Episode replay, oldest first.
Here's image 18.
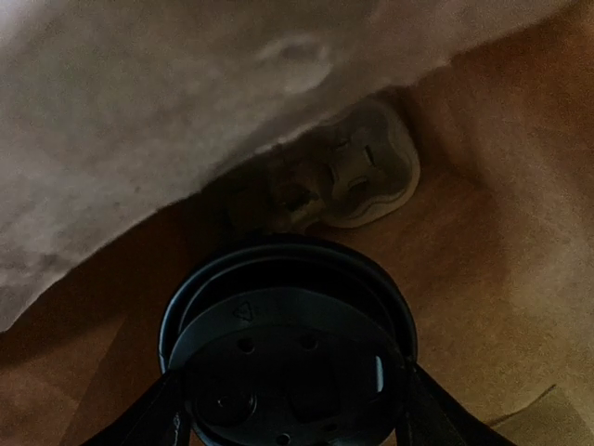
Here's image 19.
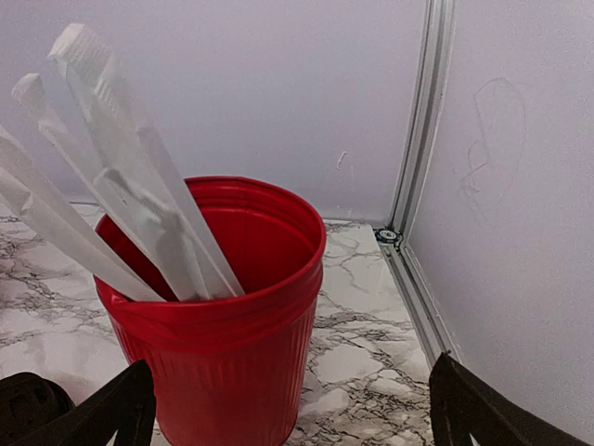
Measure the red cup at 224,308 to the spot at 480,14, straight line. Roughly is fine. Roughly 16 inches
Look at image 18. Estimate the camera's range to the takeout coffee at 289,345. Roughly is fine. Roughly 3 inches
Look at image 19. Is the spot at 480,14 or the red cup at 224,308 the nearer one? The red cup at 224,308
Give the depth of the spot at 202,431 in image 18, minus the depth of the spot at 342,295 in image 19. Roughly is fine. -10 inches
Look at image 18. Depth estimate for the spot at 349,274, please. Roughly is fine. Roughly 4 inches
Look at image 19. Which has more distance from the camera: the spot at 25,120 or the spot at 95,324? The spot at 25,120
